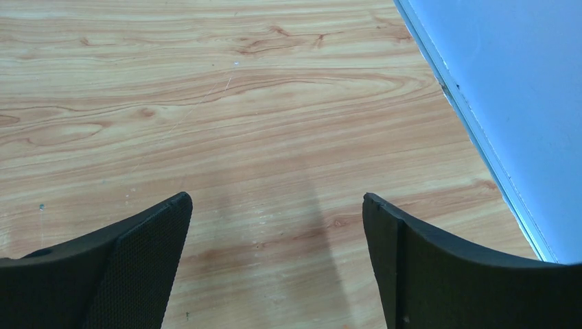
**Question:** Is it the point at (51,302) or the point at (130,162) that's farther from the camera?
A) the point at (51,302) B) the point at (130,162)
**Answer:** B)

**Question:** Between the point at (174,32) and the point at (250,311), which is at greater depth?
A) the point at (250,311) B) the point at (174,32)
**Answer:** B)

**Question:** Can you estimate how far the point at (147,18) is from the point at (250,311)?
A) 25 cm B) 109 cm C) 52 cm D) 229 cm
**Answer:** A)

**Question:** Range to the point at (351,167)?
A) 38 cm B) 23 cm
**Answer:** B)

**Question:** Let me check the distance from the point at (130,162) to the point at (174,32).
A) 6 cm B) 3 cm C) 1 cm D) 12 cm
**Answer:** D)

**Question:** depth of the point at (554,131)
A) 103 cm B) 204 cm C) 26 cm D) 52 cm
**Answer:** C)

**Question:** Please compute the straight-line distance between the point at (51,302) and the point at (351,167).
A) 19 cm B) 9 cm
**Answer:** A)

